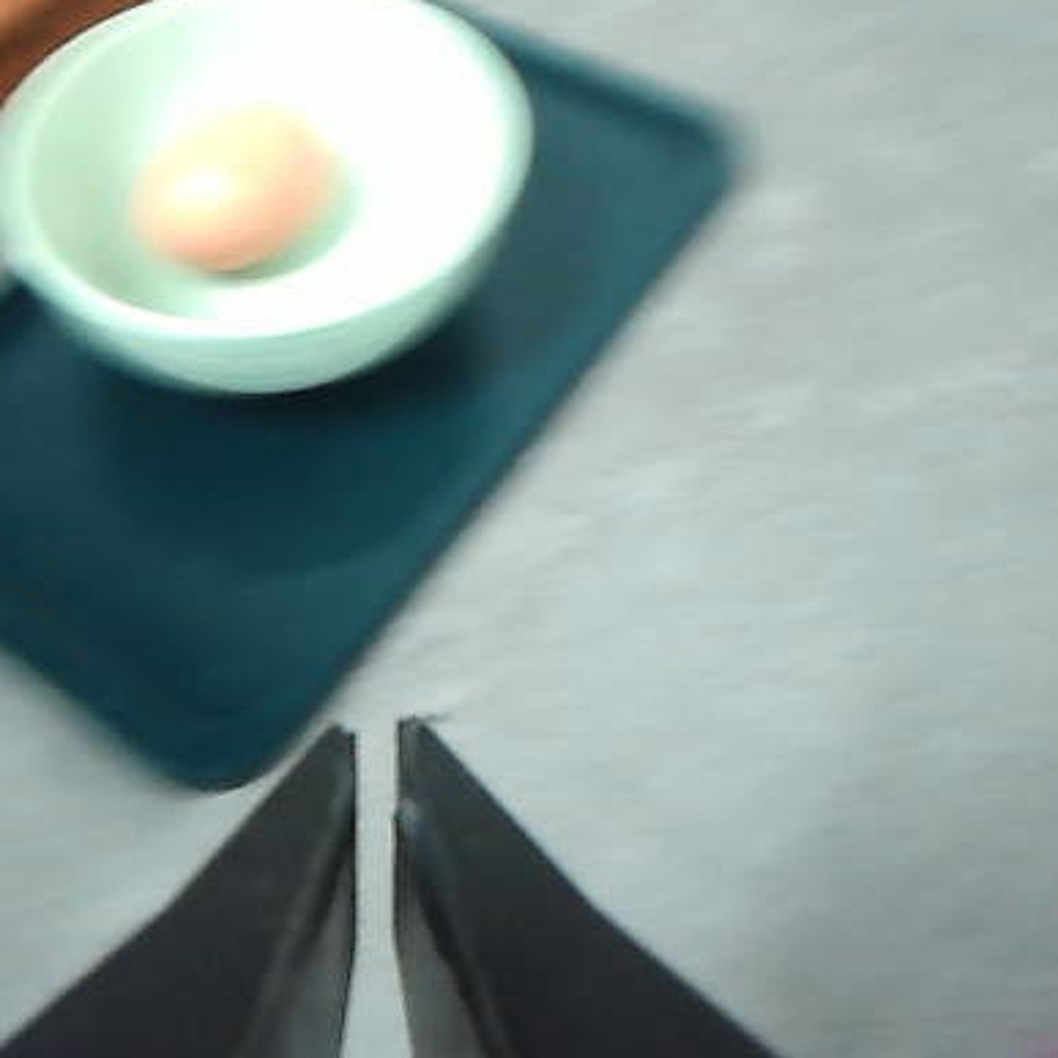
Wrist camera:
> how wide the pale egg located at column 236, row 184 is? [inches]
2.1
> How much distance separates the camera from the bowl located at column 419, row 107? [inches]
13.8
> Distance from the tray located at column 190, row 553 to the pale egg located at column 236, row 184? [inches]
4.1
